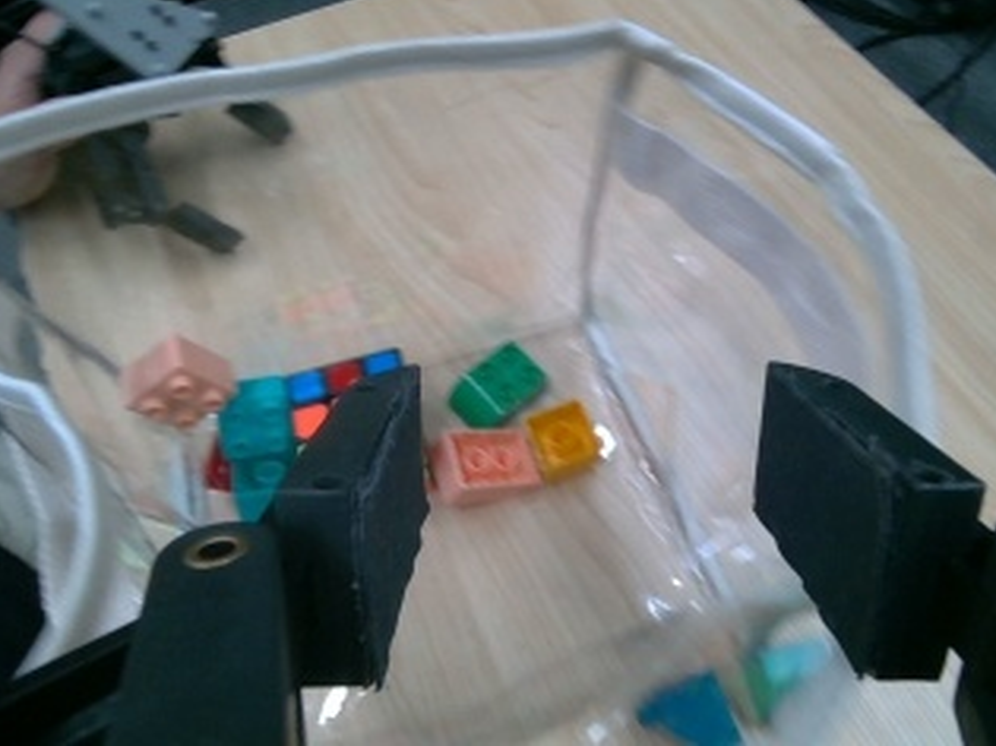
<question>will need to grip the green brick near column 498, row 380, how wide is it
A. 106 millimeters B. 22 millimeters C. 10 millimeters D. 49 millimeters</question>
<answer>D.</answer>
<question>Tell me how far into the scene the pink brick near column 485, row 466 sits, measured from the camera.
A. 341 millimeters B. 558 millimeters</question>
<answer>A.</answer>
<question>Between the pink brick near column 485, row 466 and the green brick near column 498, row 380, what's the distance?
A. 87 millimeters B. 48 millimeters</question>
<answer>B.</answer>
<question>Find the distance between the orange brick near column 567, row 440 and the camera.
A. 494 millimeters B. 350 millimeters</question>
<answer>B.</answer>
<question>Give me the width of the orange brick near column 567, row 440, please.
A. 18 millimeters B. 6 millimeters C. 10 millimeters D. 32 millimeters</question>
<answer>D.</answer>
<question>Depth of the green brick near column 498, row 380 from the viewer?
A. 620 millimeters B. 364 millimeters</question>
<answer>B.</answer>
